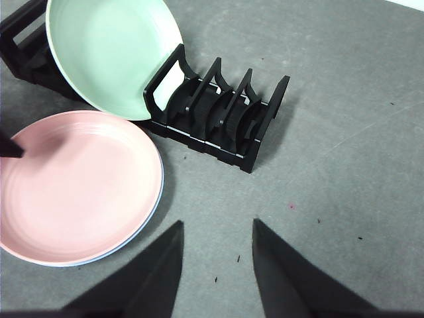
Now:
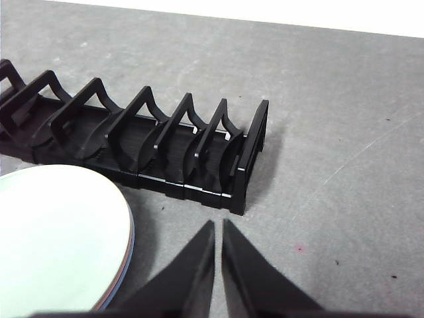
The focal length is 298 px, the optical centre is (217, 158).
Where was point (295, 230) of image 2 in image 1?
[291, 192]
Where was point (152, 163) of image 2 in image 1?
[178, 116]
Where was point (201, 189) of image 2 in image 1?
[219, 147]
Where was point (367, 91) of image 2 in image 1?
[381, 72]
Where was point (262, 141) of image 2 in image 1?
[276, 110]
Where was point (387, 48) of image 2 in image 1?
[411, 27]
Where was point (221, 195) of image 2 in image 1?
[235, 155]
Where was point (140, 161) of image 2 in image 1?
[169, 114]
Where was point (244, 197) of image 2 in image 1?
[254, 160]
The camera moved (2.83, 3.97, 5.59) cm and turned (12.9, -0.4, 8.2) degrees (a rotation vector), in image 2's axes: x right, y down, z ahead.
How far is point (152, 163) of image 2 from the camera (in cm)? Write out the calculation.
In image 1: (178, 116)
Lens distortion: small
With the camera's turn undone = (178, 116) rotated by (-12.9, 0.4, -8.2) degrees = (180, 189)
Shift in x = 180 - 152 = 28 px
Pixels from centre = 180 - 217 = -37 px
Depth = (focal length · move right - pixels from centre · move ahead) / shift = (298 · 2.83 - (-37) · 5.59) / 28 = (843.34 - (-206.83)) / 28 = 1050.17 / 28 = 37.5 cm
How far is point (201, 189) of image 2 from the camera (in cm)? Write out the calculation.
In image 1: (219, 147)
Lens distortion: small
With the camera's turn undone = (219, 147) rotated by (-12.9, 0.4, -8.2) degrees = (224, 214)
Shift in y = 214 - 189 = 25 px
Pixels from centre = 214 - 158 = 56 px
Depth = (focal length · move down - pixels from centre · move ahead) / shift = (298 · 3.97 - 56 · 5.59) / 25 = (1183.06 - 313.04) / 25 = 870.02 / 25 = 34.8 cm
